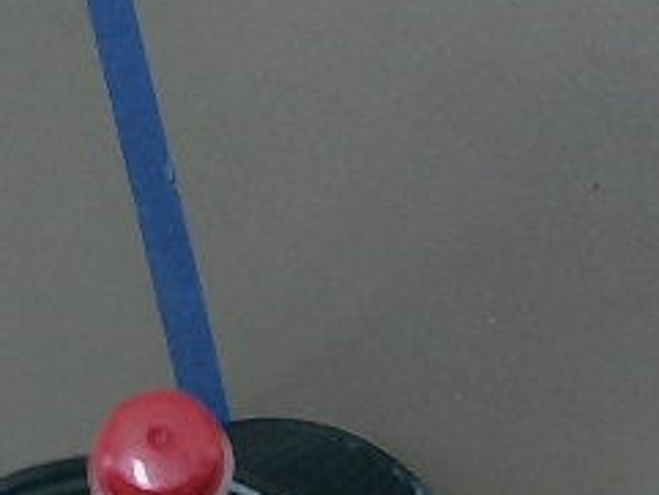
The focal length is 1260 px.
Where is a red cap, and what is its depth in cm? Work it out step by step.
Location: (162, 458)
Endpoints: (91, 460), (231, 460)
Apparent span = 231 − 91 = 140 px
True span ≈ 1.5 cm
Distance from the camera = focal length × true span / apparent span = 1260 × 1.5 / 140 = 13.5 cm
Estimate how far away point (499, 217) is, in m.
0.25
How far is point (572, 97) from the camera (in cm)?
25.1
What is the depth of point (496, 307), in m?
0.25
